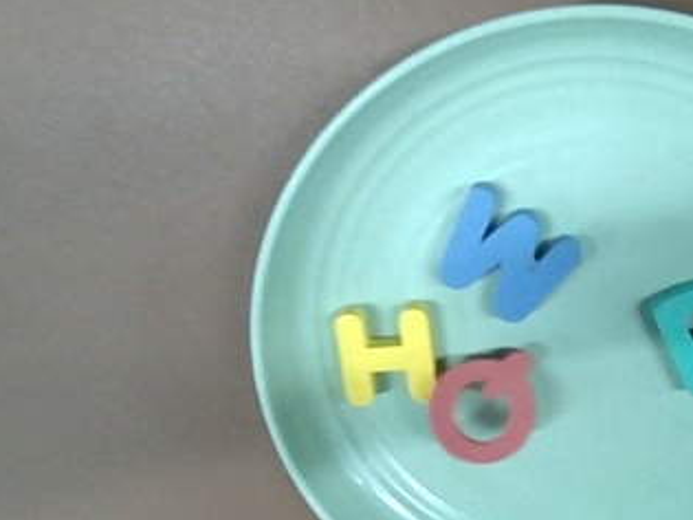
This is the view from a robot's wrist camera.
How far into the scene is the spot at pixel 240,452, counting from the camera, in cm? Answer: 30.9 cm
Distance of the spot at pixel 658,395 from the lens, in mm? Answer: 258 mm
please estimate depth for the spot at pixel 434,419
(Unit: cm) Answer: 26.8 cm
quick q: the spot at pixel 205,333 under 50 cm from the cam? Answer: Yes
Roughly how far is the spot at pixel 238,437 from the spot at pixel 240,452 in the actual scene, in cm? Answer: 0.6 cm
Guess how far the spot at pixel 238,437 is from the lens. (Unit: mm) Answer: 308 mm
